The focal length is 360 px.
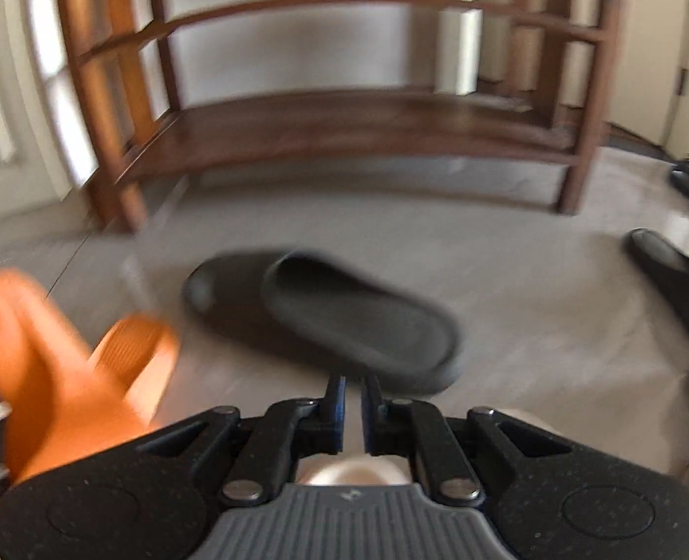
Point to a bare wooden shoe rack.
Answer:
(334, 121)

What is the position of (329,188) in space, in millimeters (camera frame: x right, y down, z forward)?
(-22, -139, 541)

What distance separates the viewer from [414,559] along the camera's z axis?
40mm

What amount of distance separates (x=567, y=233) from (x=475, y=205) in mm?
141

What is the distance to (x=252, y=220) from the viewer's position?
0.487m

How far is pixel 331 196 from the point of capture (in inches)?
20.56

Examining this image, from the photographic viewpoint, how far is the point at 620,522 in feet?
0.124

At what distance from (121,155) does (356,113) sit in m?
0.357

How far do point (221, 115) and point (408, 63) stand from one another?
0.394 meters

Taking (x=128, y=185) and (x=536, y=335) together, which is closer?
(x=536, y=335)

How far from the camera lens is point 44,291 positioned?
385mm

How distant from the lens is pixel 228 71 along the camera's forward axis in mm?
653

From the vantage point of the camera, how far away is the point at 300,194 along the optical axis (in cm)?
53.1

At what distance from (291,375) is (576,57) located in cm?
129.1

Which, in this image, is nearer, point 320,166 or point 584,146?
point 584,146

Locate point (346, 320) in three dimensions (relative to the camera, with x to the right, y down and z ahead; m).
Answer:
(0.002, 0.035, 0.316)

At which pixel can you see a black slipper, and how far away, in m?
(334, 318), 0.317 m

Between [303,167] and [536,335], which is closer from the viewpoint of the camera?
[536,335]

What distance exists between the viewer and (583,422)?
0.251 meters
